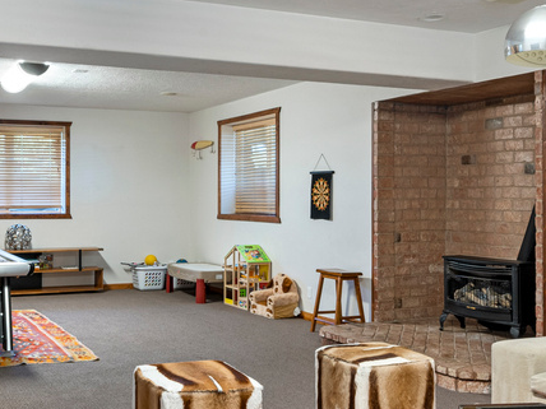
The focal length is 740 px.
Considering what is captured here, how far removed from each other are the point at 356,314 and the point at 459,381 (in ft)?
7.38

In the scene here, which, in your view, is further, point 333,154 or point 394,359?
point 333,154

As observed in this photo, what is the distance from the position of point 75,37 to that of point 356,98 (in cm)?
342

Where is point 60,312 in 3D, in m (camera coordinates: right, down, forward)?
(-2.24, 1.14, 7.62)

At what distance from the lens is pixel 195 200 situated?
10289 millimetres

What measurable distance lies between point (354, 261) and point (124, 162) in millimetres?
4091

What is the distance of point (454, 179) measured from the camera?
23.6ft

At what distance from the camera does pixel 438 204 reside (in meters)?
7.21

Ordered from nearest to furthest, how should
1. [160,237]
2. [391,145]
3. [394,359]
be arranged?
[394,359] → [391,145] → [160,237]

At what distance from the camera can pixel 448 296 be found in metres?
6.42

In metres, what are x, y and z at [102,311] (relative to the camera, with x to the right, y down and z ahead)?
(-1.82, 1.14, 7.75)

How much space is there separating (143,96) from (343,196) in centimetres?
290

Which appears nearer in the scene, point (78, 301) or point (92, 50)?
point (92, 50)

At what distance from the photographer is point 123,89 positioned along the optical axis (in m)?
8.22

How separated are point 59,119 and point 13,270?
4751 mm

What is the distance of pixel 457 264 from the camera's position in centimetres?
633

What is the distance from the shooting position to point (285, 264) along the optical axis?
8.18 m

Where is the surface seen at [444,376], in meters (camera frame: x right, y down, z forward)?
(1.09, 1.11, 5.01)

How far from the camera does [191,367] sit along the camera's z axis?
332 centimetres

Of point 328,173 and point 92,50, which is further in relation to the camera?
point 328,173

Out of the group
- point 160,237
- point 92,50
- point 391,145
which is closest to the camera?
point 92,50

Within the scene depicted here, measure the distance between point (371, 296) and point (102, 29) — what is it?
369cm

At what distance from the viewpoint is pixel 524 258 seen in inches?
235
